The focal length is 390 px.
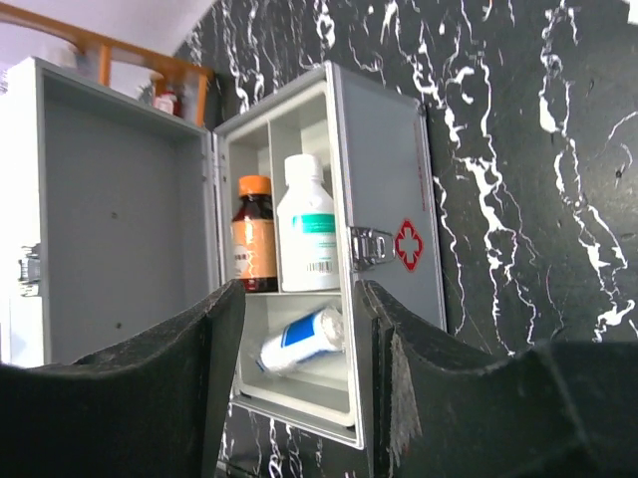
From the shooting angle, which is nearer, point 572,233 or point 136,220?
point 572,233

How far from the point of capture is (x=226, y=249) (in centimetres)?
34.8

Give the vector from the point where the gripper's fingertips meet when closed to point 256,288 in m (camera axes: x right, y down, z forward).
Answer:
(-0.044, 0.021, 0.175)

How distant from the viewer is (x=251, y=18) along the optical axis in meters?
0.53

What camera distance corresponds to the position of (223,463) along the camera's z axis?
59.5 cm

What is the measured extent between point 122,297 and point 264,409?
0.461ft

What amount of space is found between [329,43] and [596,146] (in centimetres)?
28.7

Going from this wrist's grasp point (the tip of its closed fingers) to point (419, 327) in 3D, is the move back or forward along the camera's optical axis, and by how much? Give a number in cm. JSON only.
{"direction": "back", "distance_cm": 5.5}

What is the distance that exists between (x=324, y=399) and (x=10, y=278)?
21.7cm

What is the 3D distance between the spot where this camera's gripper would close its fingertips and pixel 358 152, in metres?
0.14

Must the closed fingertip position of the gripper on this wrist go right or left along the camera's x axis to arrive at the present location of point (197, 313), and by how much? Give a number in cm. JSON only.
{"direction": "left", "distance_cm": 2.4}

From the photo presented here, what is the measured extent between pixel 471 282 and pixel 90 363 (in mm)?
292

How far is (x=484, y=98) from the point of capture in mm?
301

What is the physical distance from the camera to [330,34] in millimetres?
422

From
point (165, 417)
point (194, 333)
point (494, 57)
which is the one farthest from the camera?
point (494, 57)

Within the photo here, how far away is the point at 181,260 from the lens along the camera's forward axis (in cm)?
35.1

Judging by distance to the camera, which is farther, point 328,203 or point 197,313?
point 328,203

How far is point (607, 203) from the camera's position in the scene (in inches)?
9.67

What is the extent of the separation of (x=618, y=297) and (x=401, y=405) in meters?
0.23

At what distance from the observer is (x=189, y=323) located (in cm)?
9.7

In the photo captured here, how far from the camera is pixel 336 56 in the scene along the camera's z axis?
41.6 cm

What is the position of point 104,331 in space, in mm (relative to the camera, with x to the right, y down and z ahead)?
(-157, 64, 282)

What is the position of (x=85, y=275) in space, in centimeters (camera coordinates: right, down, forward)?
(-16.5, 2.3, 27.3)

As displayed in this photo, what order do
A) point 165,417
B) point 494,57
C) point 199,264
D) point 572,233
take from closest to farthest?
1. point 165,417
2. point 572,233
3. point 494,57
4. point 199,264

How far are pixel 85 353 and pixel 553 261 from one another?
1.084 ft

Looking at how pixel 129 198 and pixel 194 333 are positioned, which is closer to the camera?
pixel 194 333

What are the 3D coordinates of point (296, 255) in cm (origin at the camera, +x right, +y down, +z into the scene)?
(-1.7, 0.9, 28.3)
